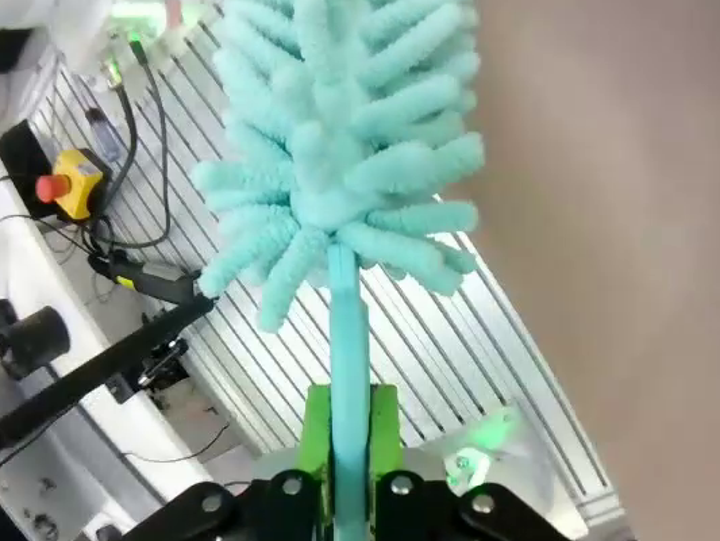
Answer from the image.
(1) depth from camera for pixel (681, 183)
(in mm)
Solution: Roughly 287 mm
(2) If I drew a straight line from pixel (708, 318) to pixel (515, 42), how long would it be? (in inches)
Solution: Roughly 9.7 in
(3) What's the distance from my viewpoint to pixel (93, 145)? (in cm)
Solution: Roughly 63.4 cm
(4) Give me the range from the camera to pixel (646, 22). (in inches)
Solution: Roughly 10.3 in
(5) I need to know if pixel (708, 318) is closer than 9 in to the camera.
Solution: No
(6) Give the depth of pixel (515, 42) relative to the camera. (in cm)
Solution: Roughly 30.1 cm
